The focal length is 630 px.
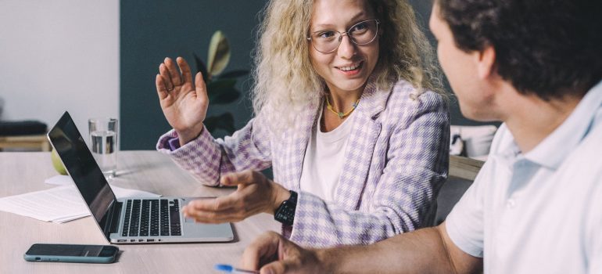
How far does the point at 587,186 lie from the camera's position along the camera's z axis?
0.78 m

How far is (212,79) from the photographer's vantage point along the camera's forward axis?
355 centimetres

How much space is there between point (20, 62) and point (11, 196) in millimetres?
3688

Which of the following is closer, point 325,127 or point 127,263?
point 127,263

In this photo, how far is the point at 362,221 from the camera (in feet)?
4.09

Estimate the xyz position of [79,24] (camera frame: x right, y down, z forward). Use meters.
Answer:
(-1.67, -0.85, 4.72)

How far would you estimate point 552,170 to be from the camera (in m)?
0.86

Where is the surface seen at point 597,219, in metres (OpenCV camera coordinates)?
(0.36, 0.10, 0.76)

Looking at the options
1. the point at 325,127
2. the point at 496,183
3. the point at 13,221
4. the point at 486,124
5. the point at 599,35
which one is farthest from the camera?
the point at 486,124

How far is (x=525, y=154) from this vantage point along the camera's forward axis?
2.91 feet

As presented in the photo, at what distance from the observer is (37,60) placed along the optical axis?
4.84 metres

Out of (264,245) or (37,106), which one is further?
(37,106)

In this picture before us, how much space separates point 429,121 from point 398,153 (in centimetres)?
10

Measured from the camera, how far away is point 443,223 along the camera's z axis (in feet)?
3.90

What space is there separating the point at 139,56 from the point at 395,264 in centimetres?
325

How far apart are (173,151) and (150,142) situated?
251 cm

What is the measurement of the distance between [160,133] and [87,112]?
1.03 metres

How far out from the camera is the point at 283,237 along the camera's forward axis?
1059 mm

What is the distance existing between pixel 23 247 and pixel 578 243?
0.95 m

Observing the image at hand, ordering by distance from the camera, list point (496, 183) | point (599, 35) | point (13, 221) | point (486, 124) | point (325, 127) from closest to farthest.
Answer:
point (599, 35) < point (496, 183) < point (13, 221) < point (325, 127) < point (486, 124)

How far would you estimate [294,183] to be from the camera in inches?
65.2

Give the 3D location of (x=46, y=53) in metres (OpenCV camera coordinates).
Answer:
(-1.96, -0.64, 4.82)

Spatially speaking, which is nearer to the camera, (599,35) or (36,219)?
(599,35)
